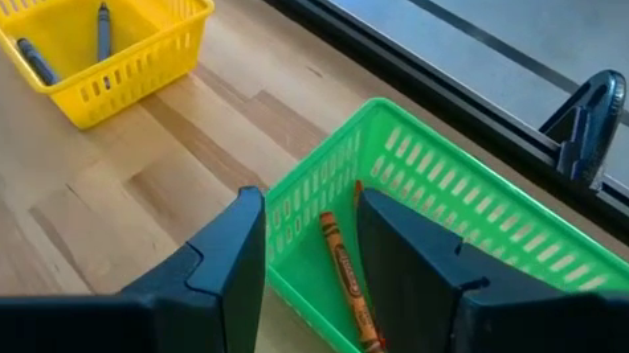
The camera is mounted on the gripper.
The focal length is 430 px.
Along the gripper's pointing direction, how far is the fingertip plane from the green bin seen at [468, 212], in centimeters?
Around 10 cm forward.
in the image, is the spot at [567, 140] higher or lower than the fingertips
In the image, the spot at [567, 140] appears higher than the fingertips.
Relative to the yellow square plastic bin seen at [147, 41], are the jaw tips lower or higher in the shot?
The jaw tips are lower in the shot.
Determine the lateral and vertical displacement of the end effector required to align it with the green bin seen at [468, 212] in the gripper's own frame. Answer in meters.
The sideways and vertical offset from the gripper's axis to the green bin seen at [468, 212] is 0.09 m right and 0.06 m down.
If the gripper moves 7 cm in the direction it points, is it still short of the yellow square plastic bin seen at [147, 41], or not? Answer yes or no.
yes
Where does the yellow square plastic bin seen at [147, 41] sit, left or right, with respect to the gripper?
Hmm, left.
